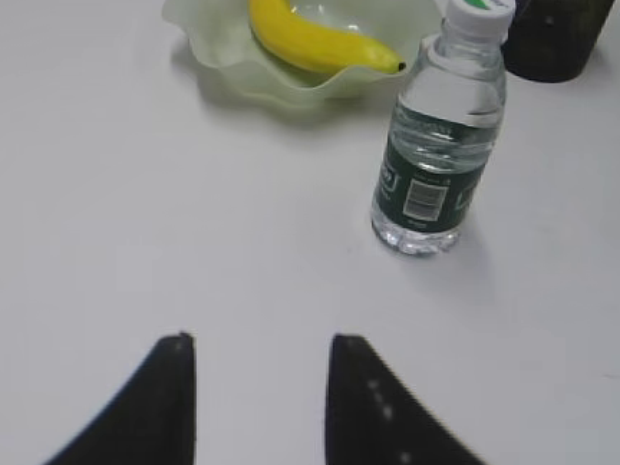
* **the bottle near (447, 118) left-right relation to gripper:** Right
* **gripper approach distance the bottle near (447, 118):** 0.25 meters
